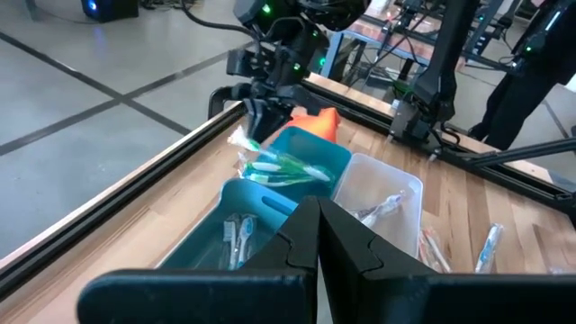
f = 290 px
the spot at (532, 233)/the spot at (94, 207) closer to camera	spot at (94, 207)
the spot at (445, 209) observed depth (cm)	55.7
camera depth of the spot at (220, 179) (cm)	48.7
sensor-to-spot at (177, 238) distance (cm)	39.1
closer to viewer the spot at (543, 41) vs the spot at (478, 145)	spot at (478, 145)
